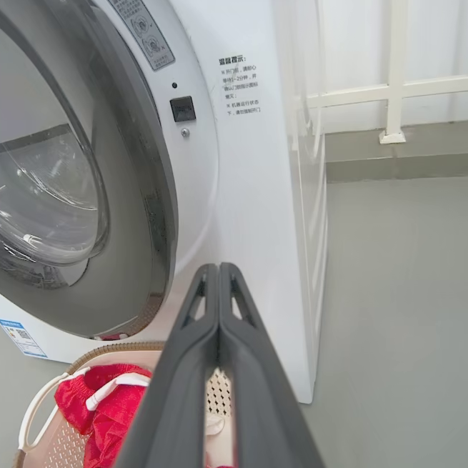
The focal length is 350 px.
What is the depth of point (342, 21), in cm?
100.1
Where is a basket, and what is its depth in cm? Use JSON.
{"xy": [50, 455], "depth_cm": 45.4}
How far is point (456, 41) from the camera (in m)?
0.954
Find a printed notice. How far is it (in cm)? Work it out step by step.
Position in the image: (237, 69)
Edges: (237, 55), (242, 115)
Apparent size = sqrt((242 - 237)**2 + (115 - 55)**2) = 60 px
True size ~ 4.8 cm
Distance = focal length * true size / apparent size = 350 * 4.8 / 60 = 28.0 cm
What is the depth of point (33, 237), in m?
0.488
